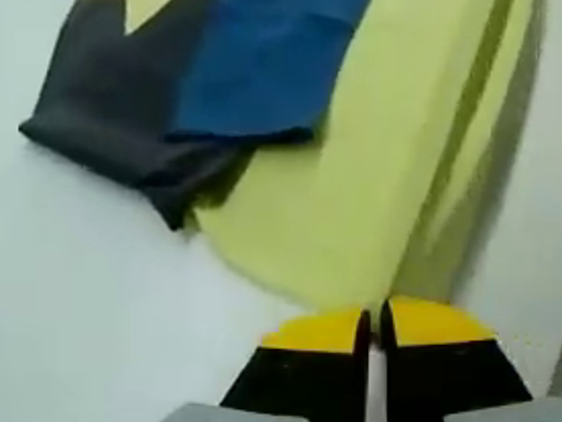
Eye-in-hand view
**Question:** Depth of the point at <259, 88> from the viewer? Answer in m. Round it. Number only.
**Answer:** 0.25

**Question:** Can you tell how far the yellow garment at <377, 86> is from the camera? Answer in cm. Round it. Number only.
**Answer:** 24

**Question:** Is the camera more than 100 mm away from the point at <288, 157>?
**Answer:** yes

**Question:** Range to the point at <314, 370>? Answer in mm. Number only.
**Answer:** 87

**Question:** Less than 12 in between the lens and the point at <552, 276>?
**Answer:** yes

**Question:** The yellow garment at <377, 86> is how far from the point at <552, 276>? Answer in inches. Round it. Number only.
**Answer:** 6

